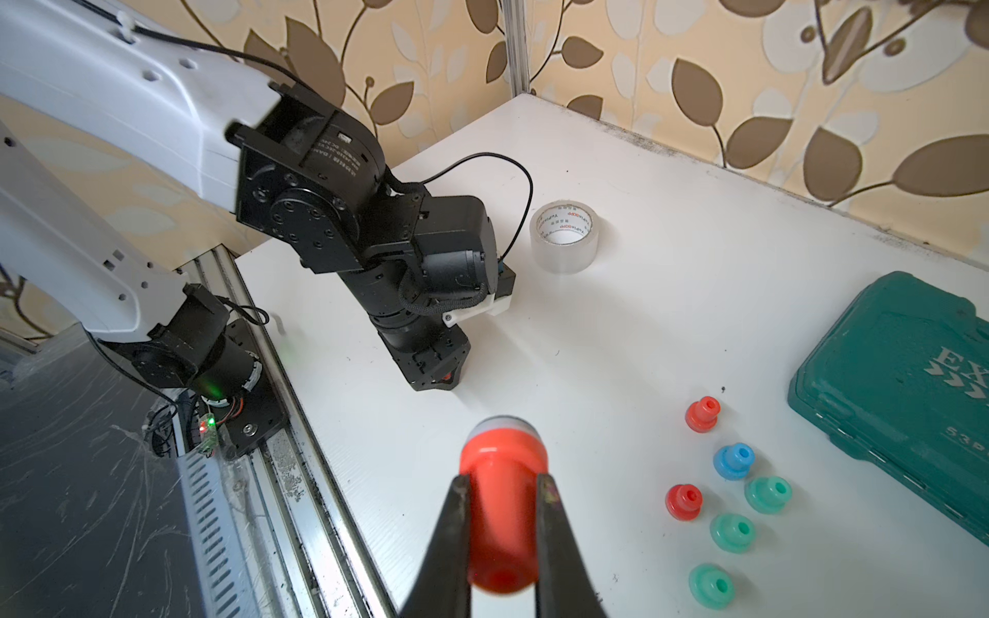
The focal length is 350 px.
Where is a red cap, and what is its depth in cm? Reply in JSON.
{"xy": [702, 413], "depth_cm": 33.6}
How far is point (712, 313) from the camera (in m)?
0.428
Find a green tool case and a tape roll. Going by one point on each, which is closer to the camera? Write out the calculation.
Green tool case: at (887, 384), depth ≈ 30.4 cm
Tape roll: at (564, 226), depth ≈ 53.4 cm
Comparison: 30.4 < 53.4
Closer: green tool case
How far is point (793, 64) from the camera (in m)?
0.466
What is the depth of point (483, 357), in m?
0.434
